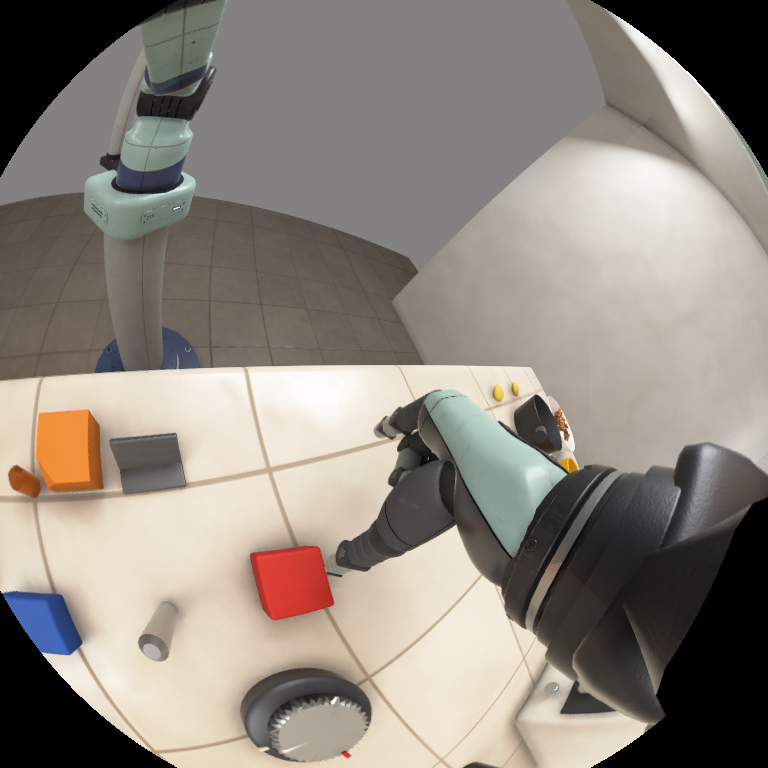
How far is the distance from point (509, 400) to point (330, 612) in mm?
587

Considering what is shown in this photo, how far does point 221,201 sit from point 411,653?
104.43 inches

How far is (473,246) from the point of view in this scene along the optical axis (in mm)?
1612

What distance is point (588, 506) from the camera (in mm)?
46

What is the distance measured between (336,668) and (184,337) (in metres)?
1.26

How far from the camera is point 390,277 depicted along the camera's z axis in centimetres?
248.3

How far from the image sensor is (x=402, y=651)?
160 millimetres

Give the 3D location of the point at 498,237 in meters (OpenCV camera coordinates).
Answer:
(0.773, -0.989, 1.468)

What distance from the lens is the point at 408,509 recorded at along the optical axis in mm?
93

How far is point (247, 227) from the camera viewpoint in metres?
1.56

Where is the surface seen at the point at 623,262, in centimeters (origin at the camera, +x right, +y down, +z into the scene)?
(133.5, -67.7, 91.5)

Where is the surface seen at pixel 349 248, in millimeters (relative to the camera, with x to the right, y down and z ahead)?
(-336, -1318, 2310)

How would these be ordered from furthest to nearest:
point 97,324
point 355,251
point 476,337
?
point 355,251 > point 476,337 > point 97,324

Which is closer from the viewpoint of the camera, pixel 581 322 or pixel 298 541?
pixel 298 541

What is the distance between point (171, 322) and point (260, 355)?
48.5cm

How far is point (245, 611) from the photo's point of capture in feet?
0.40

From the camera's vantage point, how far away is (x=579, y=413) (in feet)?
3.94

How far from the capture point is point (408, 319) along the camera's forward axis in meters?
2.09

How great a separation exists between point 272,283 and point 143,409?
152.7cm

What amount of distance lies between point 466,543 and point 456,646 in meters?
0.28

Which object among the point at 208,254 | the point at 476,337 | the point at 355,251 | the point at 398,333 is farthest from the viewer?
the point at 355,251

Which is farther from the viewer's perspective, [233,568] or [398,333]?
[398,333]

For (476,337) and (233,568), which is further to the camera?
(476,337)
